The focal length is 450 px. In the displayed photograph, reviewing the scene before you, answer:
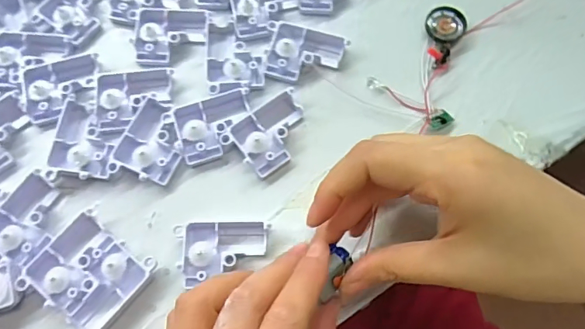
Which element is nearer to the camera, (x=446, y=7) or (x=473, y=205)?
(x=473, y=205)

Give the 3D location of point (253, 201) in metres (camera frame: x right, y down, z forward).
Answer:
(-0.023, 0.022, 0.266)

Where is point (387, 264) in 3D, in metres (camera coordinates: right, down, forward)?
(0.044, 0.047, 0.211)

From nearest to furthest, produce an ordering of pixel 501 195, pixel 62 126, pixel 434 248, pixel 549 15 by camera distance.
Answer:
pixel 501 195 < pixel 434 248 < pixel 62 126 < pixel 549 15

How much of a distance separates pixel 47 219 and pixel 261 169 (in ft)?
0.409

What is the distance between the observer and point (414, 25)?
30.0 centimetres

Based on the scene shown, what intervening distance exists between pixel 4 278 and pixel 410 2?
296 mm

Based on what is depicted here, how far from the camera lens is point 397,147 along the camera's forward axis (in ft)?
0.638

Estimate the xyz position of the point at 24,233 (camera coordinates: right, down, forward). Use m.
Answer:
(-0.149, 0.038, 0.251)

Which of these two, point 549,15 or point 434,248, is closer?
point 434,248

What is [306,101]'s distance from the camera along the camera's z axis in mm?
286

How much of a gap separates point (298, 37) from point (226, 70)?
0.051 metres

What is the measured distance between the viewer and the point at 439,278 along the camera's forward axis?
0.206 metres

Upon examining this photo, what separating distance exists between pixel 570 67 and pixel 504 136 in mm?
69

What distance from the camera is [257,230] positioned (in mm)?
249

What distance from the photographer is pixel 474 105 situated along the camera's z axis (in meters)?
0.283

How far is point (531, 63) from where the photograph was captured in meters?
0.293

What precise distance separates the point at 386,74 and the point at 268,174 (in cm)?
10.0

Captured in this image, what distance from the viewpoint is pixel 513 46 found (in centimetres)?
29.5

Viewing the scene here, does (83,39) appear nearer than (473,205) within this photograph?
No

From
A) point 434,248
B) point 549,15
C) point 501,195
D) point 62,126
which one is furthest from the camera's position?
point 549,15

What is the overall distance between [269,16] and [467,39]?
129 millimetres

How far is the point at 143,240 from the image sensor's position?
0.845ft
